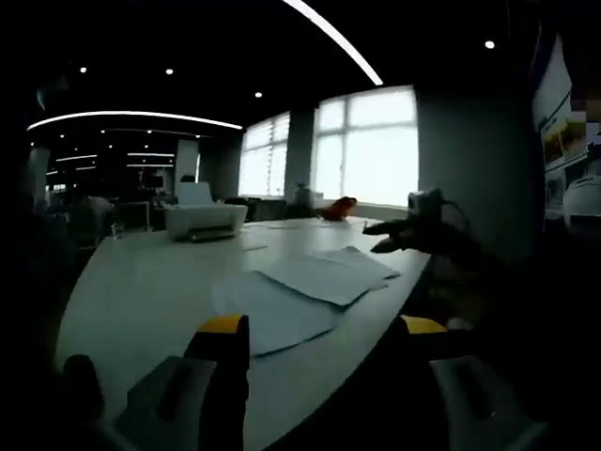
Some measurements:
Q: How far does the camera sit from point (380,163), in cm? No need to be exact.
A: Around 246 cm.
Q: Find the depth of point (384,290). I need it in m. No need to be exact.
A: Approximately 0.44 m.
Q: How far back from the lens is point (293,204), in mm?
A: Approximately 2830 mm.
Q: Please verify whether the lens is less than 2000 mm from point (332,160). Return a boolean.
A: false
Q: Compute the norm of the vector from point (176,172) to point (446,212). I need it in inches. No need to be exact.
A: About 236 in apart.
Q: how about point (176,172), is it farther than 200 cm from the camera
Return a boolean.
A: true
